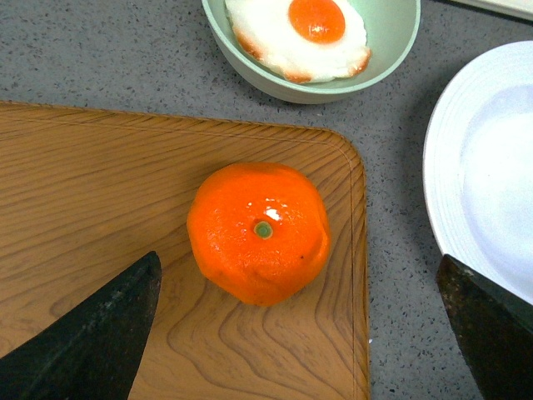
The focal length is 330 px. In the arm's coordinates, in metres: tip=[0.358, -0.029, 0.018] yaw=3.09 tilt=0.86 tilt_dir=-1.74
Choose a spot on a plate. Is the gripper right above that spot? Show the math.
Plate: pixel (478, 147)
Going straight down, the gripper lands at: (271, 282)
Gap right in the image ≈ 0.166 m
Gap up in the image ≈ 0.109 m
Image right, in the arm's axes = (cos(yaw), sin(yaw)) = (cos(3.09), sin(3.09)) = (-0.999, 0.052)
Image up, in the arm's axes = (-sin(yaw), cos(yaw)) = (-0.052, -0.999)
Move = gap right * image right + gap up * image up = 0.166 * (-0.999, 0.052) + 0.109 * (-0.052, -0.999) = (-0.172, -0.100) m
Target = tip + move = (0.358, -0.029) + (-0.172, -0.100) = (0.186, -0.129) m
Length of the move = sqrt((-0.172)^2 + (-0.100)^2) = 0.199 m
Lined up (within 0.02 m)? 0.199 >= 0.02, so no
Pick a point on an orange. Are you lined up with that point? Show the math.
Orange: pixel (258, 227)
Going straight down, the gripper lands at: (271, 282)
Gap right in the image ≈ -0.007 m
Gap up in the image ≈ 0.023 m
Image right, in the arm's axes = (cos(yaw), sin(yaw)) = (cos(3.09), sin(3.09)) = (-0.999, 0.052)
Image up, in the arm's axes = (-sin(yaw), cos(yaw)) = (-0.052, -0.999)
Move = gap right * image right + gap up * image up = -0.007 * (-0.999, 0.052) + 0.023 * (-0.052, -0.999) = (0.006, -0.023) m
Target = tip + move = (0.358, -0.029) + (0.006, -0.023) = (0.364, -0.052) m
Length of the move = sqrt(0.006^2 + (-0.023)^2) = 0.024 m
Lined up (within 0.02 m)? 0.024 >= 0.02, so no
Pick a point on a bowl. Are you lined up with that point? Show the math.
Bowl: pixel (391, 21)
Going straight down, the gripper lands at: (271, 282)
Gap right in the image ≈ 0.080 m
Gap up in the image ≈ 0.172 m
Image right, in the arm's axes = (cos(yaw), sin(yaw)) = (cos(3.09), sin(3.09)) = (-0.999, 0.052)
Image up, in the arm's axes = (-sin(yaw), cos(yaw)) = (-0.052, -0.999)
Move = gap right * image right + gap up * image up = 0.080 * (-0.999, 0.052) + 0.172 * (-0.052, -0.999) = (-0.089, -0.168) m
Target = tip + move = (0.358, -0.029) + (-0.089, -0.168) = (0.269, -0.197) m
Length of the move = sqrt((-0.089)^2 + (-0.168)^2) = 0.190 m
Lined up (within 0.02 m)? 0.190 >= 0.02, so no
